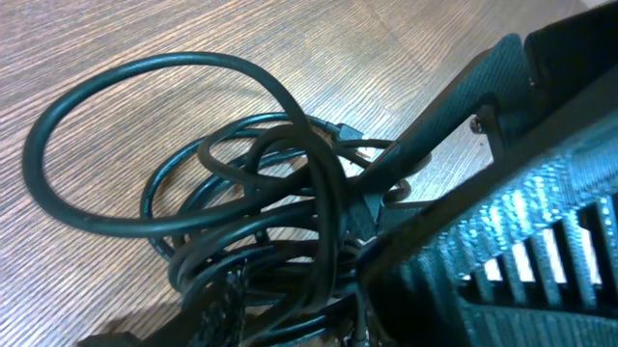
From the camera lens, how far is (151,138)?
172mm

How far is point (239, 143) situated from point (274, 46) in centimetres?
8.5

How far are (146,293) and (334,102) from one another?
171 millimetres

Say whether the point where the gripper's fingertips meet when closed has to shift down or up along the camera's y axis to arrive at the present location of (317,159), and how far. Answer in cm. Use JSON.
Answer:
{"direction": "up", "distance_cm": 3.8}

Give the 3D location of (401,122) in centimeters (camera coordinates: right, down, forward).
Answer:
(7.5, -4.3, 25.8)

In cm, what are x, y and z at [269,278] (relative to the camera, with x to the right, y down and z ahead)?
(-1.4, 3.6, 10.7)

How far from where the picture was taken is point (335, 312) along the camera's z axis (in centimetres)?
12.6

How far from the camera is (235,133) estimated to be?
18.9 centimetres

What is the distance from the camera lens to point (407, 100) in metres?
0.270

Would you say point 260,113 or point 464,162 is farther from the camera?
point 464,162

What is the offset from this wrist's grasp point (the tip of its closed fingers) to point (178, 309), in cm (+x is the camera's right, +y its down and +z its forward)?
(-6.3, 3.2, 5.6)

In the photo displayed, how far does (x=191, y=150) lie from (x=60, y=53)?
0.281ft

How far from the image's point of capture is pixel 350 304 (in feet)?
0.416

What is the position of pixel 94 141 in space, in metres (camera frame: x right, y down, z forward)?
(-0.111, -0.017, 0.160)

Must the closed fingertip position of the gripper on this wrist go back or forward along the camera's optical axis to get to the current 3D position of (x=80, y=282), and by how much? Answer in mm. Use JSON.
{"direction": "forward", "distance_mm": 44}

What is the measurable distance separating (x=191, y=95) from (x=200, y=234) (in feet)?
0.400

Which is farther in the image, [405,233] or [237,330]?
[237,330]

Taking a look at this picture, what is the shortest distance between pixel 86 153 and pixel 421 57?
0.924 ft

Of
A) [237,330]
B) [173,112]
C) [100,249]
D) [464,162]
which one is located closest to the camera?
[237,330]

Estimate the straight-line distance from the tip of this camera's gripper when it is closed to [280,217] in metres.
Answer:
0.022

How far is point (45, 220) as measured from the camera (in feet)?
0.463

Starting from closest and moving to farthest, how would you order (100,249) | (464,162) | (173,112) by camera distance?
(100,249) → (173,112) → (464,162)

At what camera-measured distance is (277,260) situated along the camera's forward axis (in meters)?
0.109

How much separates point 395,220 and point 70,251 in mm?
144

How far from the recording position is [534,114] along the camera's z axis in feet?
0.330

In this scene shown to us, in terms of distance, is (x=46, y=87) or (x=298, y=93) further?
(x=298, y=93)

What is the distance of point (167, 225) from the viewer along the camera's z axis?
0.282 ft
